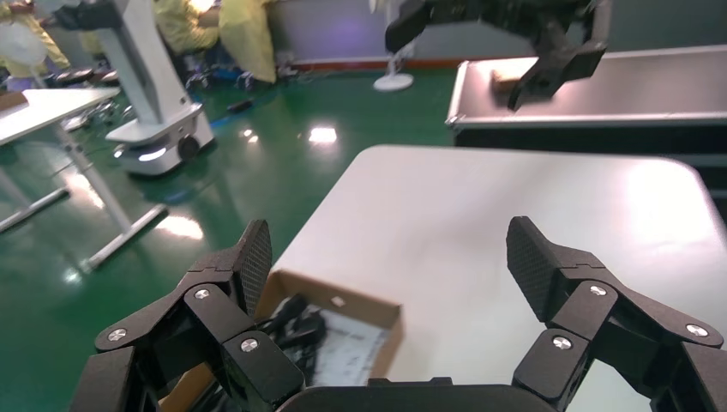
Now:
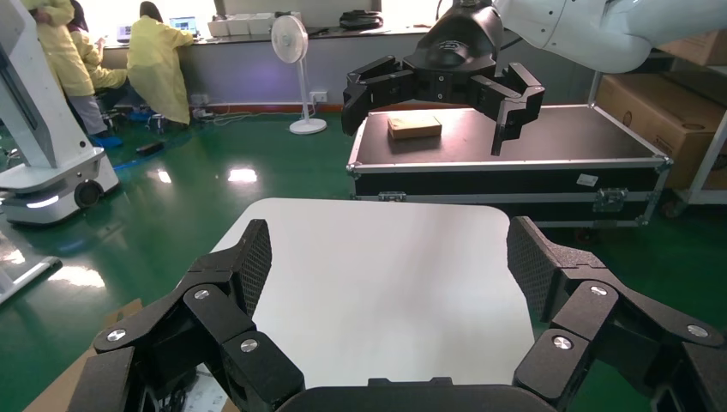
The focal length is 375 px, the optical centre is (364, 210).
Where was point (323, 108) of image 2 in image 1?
[409, 64]
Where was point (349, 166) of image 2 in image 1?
[448, 121]
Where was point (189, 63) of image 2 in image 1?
[275, 21]
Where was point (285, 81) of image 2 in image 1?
[367, 37]
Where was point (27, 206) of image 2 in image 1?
[139, 158]
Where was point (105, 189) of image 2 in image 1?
[201, 144]
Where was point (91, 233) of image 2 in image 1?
[191, 186]
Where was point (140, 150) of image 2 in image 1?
[230, 108]
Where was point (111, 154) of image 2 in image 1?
[206, 111]
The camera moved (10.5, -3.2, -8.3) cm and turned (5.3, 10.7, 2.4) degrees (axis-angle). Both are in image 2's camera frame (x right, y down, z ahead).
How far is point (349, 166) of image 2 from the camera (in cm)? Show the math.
Match in image 1: (448, 121)
Lens distortion: small
Corrected for the turn = (448, 121) rotated by (-5.3, -10.7, -2.4) degrees = (373, 157)
Shift in x = 373 - 349 = 24 px
Pixels from centre = 373 - 364 = 9 px
Depth = (focal length * move right - pixels from centre * move ahead) / shift = (375 * 10.5 - 9 * (-8.3)) / 24 = (3937.5 - (-74.7)) / 24 = 4012.2 / 24 = 167.2 cm
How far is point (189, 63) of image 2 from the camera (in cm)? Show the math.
Match in image 1: (275, 21)
Lens distortion: small
Corrected for the turn = (275, 21) rotated by (-5.3, -10.7, -2.4) degrees = (195, 57)
Shift in x = 195 - 189 = 6 px, too small to triangulate
Estimated depth ~ 379.2 cm
